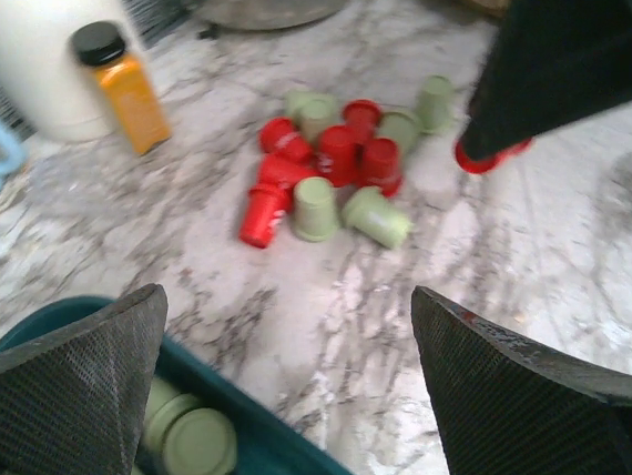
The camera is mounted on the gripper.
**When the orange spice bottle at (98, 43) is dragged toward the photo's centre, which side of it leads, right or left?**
right

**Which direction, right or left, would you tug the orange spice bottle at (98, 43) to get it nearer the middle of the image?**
right

